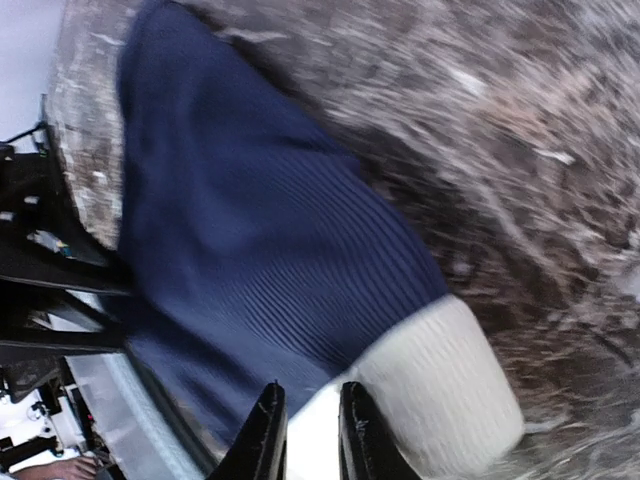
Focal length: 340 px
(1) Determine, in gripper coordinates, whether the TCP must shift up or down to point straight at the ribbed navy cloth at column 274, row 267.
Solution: Up.
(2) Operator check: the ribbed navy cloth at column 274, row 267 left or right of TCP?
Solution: Left.
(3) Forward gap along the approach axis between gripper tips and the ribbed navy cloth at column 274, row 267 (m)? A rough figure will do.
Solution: 0.04 m.
